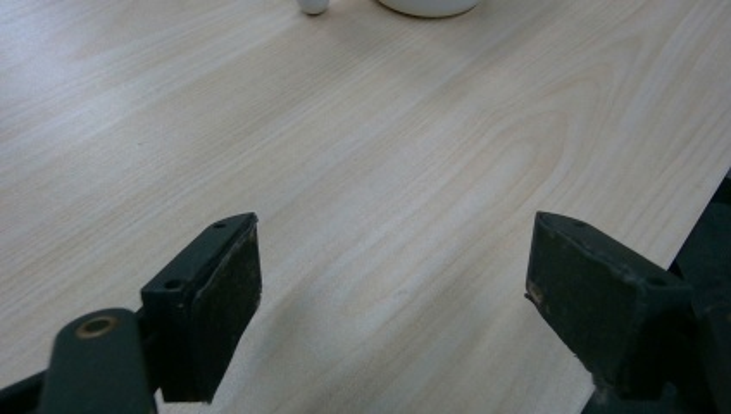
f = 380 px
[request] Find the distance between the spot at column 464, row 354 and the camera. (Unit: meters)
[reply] 0.112m.
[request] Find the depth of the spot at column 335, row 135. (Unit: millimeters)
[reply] I'd say 154mm.
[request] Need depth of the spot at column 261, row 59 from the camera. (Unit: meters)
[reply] Roughly 0.178m from the viewpoint.
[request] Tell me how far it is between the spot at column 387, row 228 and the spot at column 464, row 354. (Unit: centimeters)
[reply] Estimated: 4.8cm.
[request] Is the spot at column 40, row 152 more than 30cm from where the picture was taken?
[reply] No.
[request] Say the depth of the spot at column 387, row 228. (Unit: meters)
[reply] The camera is 0.133m from the spot at column 387, row 228.
